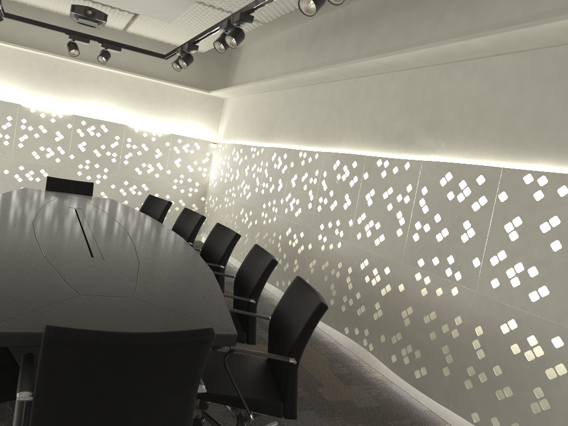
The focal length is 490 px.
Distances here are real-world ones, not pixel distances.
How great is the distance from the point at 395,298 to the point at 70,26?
5106 mm

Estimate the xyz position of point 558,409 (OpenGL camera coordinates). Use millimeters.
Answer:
(1168, -838, -2095)

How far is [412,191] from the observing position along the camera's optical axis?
3076 millimetres

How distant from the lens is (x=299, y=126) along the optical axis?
4706mm

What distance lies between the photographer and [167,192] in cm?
656

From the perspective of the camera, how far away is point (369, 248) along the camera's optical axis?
336cm

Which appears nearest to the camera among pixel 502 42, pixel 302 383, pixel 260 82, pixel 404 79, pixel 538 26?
pixel 538 26

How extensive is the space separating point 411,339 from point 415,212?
767 millimetres

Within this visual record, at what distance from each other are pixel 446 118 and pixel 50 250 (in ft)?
7.55

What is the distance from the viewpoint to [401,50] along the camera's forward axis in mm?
2995

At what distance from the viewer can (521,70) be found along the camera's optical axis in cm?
255

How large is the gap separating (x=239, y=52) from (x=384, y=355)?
4.67 meters

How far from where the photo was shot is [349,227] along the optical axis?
364 cm

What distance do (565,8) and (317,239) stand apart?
7.66ft

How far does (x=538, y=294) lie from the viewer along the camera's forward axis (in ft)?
7.28

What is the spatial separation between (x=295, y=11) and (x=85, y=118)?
297 cm

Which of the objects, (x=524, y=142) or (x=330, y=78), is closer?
(x=524, y=142)

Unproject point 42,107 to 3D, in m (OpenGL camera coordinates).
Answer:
(-2.89, 1.27, -5.90)

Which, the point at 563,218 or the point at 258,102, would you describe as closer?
the point at 563,218

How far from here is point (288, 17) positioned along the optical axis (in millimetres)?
4814

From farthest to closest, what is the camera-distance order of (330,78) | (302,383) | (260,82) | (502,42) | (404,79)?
(260,82)
(330,78)
(404,79)
(302,383)
(502,42)

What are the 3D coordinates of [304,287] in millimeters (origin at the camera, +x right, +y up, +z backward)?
(87, -310, -2047)

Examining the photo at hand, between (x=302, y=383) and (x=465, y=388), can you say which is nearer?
(x=465, y=388)
